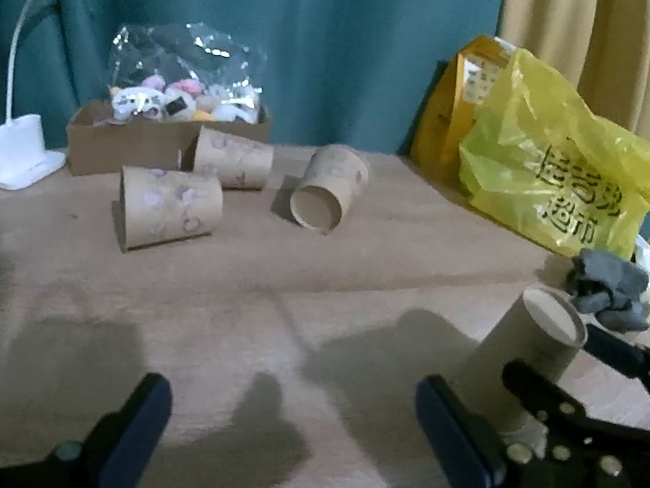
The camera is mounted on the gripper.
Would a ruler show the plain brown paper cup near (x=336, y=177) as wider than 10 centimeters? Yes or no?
No.
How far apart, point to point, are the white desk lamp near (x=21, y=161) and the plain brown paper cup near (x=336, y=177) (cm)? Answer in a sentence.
The distance is about 41.1 centimeters.
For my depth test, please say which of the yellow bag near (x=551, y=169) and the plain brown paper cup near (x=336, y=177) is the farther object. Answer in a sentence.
That's the yellow bag.
